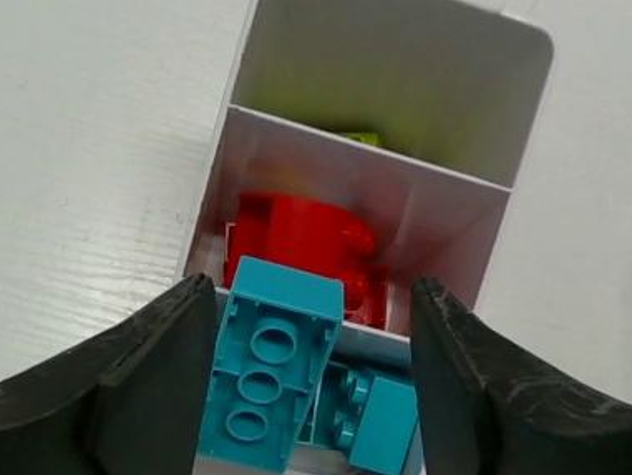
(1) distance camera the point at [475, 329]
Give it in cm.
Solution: Approximately 11 centimeters
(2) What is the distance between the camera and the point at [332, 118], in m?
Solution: Approximately 0.27 meters
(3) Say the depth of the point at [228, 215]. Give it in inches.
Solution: Approximately 10 inches
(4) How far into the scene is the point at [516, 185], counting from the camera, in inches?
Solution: Approximately 8 inches
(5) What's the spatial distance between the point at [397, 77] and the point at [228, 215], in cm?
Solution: Approximately 8 centimeters
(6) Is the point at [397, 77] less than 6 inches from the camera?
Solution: No
